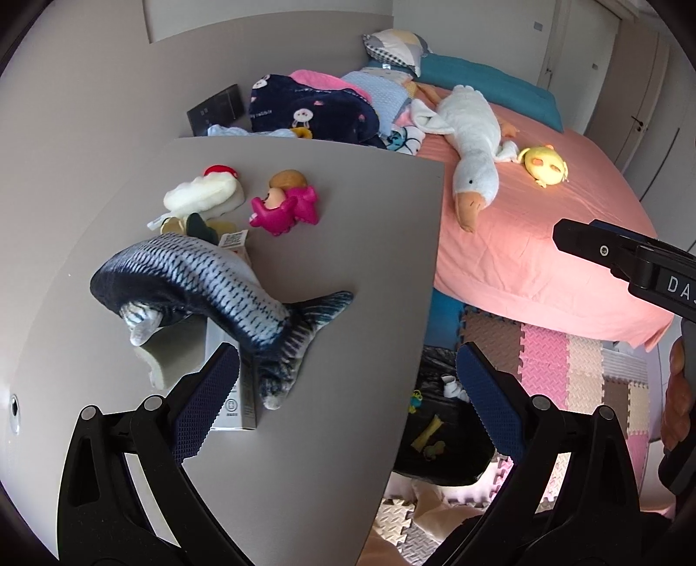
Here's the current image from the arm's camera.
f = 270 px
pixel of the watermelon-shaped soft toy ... not visible
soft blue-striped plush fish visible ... true
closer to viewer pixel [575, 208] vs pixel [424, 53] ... pixel [575, 208]
